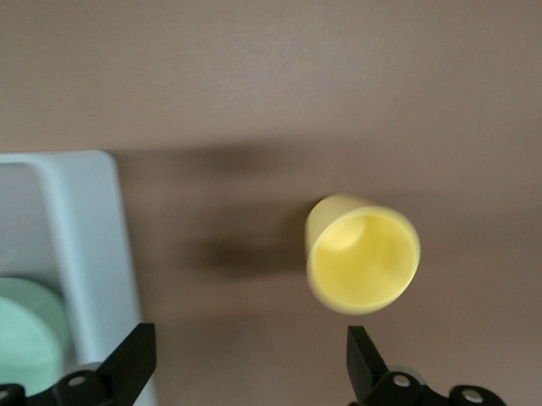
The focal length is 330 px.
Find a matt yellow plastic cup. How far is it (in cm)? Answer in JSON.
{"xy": [362, 243], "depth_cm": 29.9}
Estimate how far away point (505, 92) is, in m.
0.273
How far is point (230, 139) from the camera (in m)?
0.272
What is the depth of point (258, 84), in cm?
26.0
